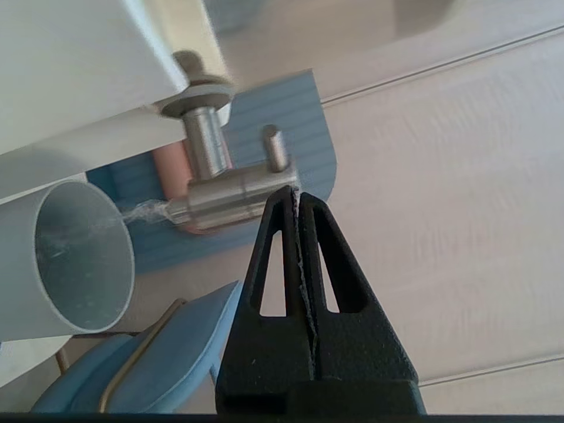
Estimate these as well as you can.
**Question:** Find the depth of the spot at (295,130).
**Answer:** 101.4 cm

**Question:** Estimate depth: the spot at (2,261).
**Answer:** 16.2 cm

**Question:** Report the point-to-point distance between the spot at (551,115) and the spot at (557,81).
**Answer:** 8.0 cm

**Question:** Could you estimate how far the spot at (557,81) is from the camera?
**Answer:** 98.1 cm

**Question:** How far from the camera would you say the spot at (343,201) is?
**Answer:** 105.4 cm

